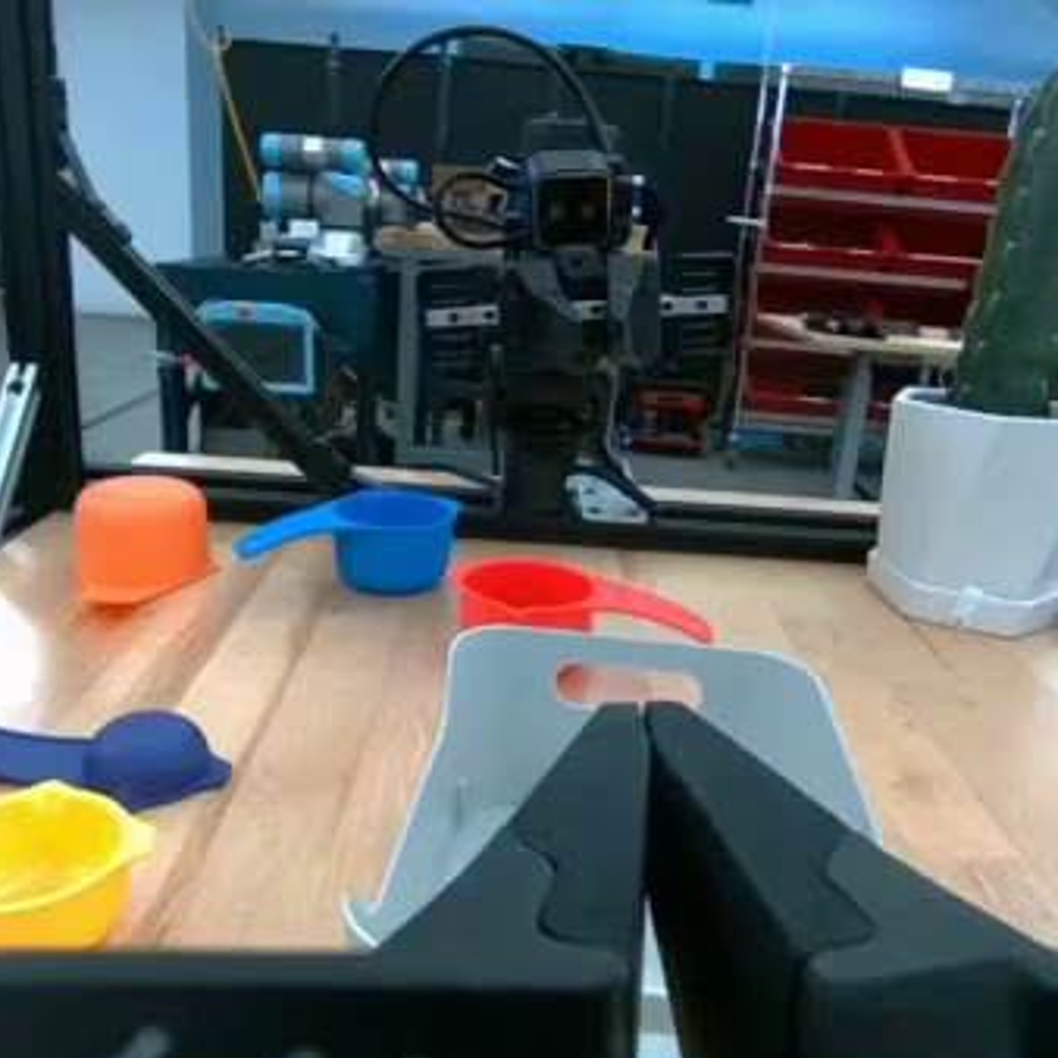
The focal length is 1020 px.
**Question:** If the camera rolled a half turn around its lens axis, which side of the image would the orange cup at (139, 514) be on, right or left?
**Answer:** Right

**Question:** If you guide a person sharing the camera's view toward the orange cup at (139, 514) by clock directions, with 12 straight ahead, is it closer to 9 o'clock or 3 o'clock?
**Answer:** 9 o'clock

